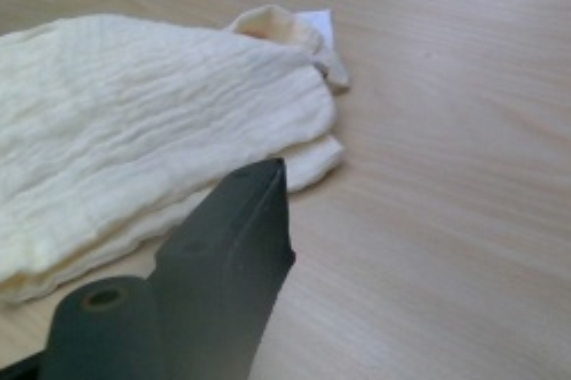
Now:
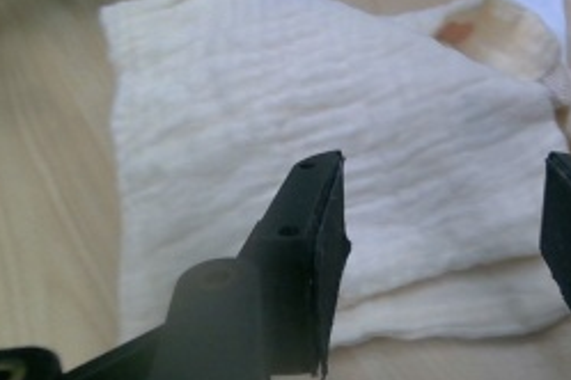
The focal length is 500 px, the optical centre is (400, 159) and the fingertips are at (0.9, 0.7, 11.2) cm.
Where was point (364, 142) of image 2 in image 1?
[182, 95]
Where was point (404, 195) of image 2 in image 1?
[216, 124]
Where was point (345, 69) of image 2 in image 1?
[166, 55]
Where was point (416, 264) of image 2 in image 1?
[224, 161]
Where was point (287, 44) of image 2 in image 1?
[121, 47]
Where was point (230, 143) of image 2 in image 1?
[78, 110]
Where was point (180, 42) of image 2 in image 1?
[32, 61]
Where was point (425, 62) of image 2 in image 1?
[222, 42]
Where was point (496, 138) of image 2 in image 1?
[273, 78]
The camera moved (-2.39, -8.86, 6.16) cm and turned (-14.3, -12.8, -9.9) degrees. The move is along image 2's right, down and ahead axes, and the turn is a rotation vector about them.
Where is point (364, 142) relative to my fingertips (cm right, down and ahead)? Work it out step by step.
In image 1: (182, 95)
Lens distortion: small
With the camera's turn undone = (182, 95) rotated by (14.3, 12.8, 9.9) degrees = (319, -58)
Disparity in y = -58 - 142 = -200 px
Pixels from centre = -58 - 159 = -217 px
Depth = (focal length × move down - pixels from centre × move ahead) / disparity = (500 × (-8.86) - (-217) × 6.16) / (-200) = (-4430 - (-1336.72)) / (-200) = -3093.28 / (-200) = 15.5 cm
Right of the camera = (x - centre x) × depth / focal length = (364 - 400) × 15.5 / 500 = -1.1 cm
Down from the camera = (y - centre y) × depth / focal length = (142 - 159) × 15.5 / 500 = -0.5 cm
From the fingertips = (right, down, depth) - fingertips = (-1.1, -0.5, 15.5) - (0.9, 0.7, 11.2) = (-2.0, -1.2, 4.3) cm
Between the fingers? no
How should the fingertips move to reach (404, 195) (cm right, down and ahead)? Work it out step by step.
In image 1: (216, 124)
Lens distortion: small
With the camera's turn undone = (216, 124) rotated by (14.3, 12.8, 9.9) degrees = (348, -23)
Disparity in y = -23 - 195 = -218 px
Pixels from centre = -23 - 159 = -182 px
Depth = (focal length × move down - pixels from centre × move ahead) / disparity = (500 × (-8.86) - (-182) × 6.16) / (-218) = (-4430 - (-1121.12)) / (-218) = -3308.88 / (-218) = 15.2 cm
Right of the camera = (x - centre x) × depth / focal length = (404 - 400) × 15.2 / 500 = 0.1 cm
Down from the camera = (y - centre y) × depth / focal length = (195 - 159) × 15.2 / 500 = 1.1 cm
From the fingertips = (right, down, depth) - fingertips = (0.1, 1.1, 15.2) - (0.9, 0.7, 11.2) = (-0.8, 0.4, 4.0) cm
Between the fingers? no
